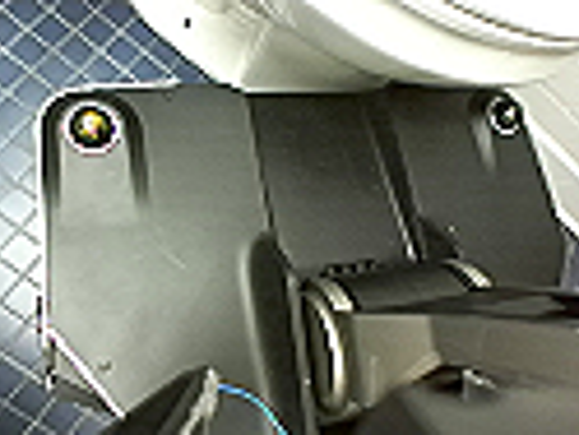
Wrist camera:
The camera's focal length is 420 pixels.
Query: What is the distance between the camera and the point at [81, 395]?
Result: 37.5 centimeters, roughly.
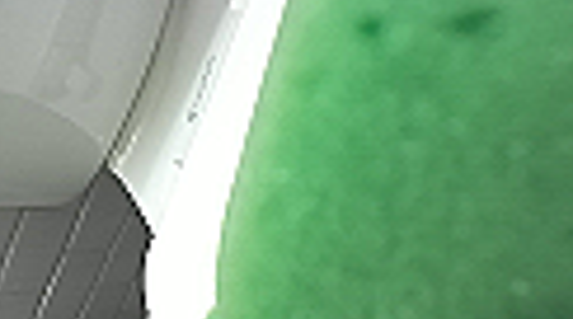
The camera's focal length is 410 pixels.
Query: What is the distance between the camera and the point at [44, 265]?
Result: 58.9 centimeters, roughly.
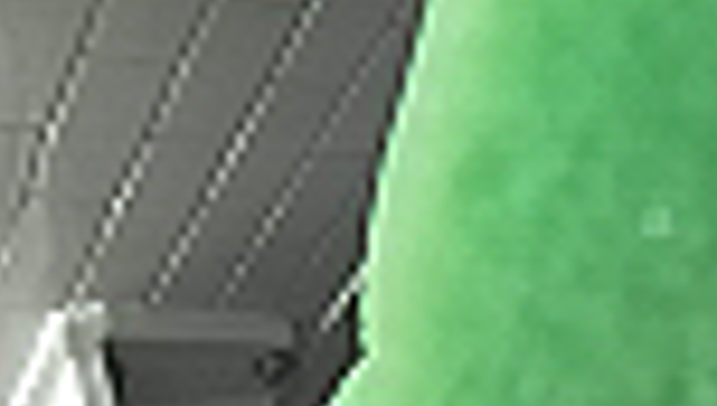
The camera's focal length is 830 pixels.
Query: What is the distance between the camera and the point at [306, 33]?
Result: 69.7 centimeters, roughly.
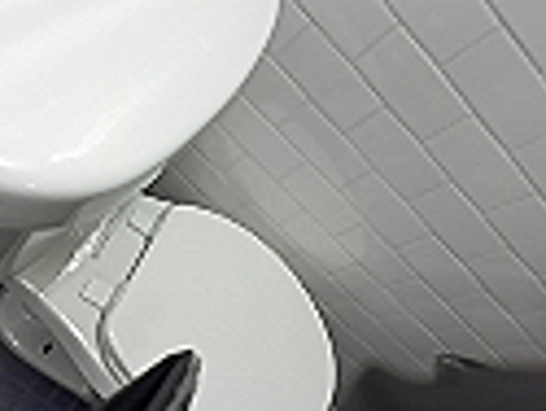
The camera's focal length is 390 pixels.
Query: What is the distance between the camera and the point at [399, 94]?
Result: 53.7 centimeters, roughly.
